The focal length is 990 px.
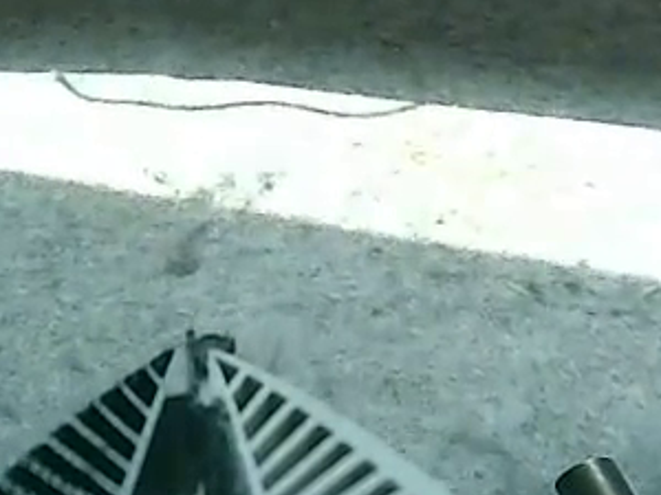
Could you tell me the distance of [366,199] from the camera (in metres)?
0.367

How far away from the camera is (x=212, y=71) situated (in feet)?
1.363

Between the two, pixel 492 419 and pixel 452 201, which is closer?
pixel 492 419

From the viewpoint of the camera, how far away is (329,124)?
396 mm

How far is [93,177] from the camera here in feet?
1.198

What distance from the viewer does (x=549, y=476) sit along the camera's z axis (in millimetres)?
292

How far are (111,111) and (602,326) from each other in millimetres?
203

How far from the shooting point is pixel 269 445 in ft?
0.361

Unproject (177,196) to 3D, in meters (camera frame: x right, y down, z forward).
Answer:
(-0.056, -0.019, 0.361)

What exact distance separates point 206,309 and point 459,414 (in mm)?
87

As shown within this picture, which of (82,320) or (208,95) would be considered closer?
(82,320)

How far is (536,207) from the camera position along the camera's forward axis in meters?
0.370

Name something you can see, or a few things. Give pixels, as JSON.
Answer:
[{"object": "thin wire", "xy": [221, 106]}]

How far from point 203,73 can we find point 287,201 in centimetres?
8.6

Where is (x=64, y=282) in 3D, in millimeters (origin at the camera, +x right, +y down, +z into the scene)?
(-89, 12, 328)

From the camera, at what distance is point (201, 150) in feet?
1.248

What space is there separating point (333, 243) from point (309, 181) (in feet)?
0.107

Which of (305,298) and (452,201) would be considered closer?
(305,298)
